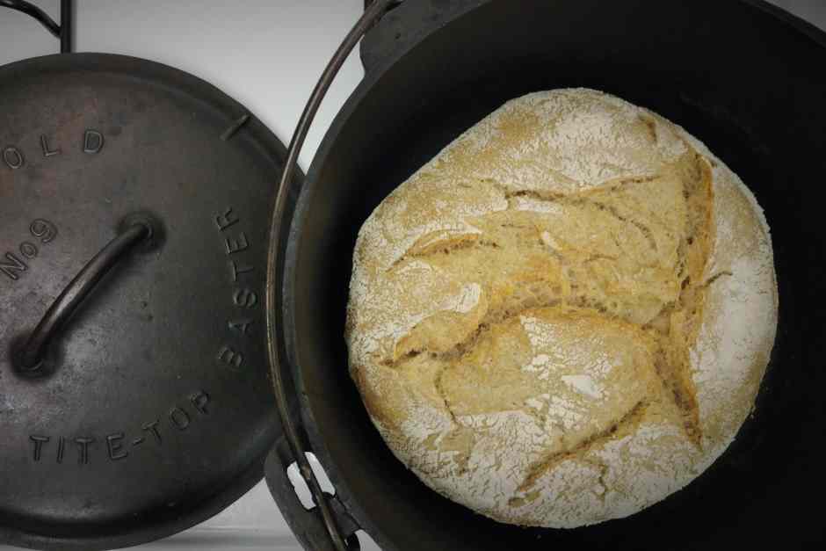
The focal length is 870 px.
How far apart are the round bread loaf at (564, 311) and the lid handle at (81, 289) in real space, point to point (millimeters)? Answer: Roughly 260 millimeters.
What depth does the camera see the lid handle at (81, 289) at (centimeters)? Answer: Roughly 46.1 centimeters.
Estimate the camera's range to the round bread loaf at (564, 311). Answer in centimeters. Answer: Roughly 47.4 centimeters.
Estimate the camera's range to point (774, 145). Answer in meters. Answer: Roughly 0.522 meters.
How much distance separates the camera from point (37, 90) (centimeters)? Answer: Roughly 53.6 centimeters.
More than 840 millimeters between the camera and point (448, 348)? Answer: No.
